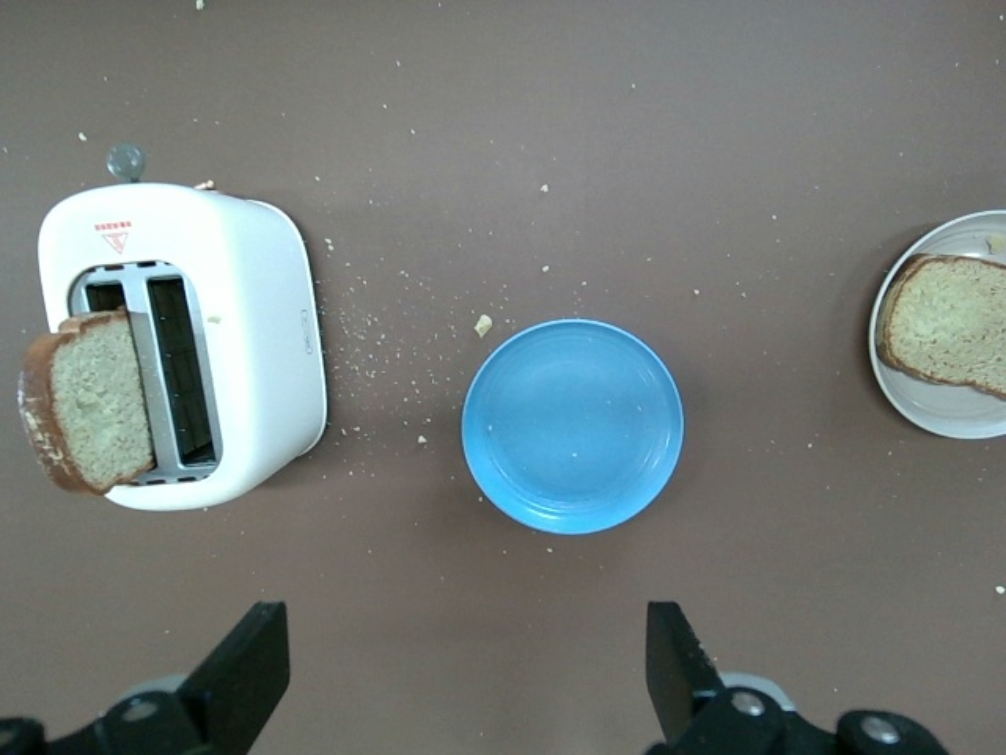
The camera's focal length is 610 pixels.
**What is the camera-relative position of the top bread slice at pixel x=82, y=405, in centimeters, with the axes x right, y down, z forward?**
[-25.1, 1.2, 35.6]

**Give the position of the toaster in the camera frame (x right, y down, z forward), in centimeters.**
[-19.3, -7.3, 39.0]

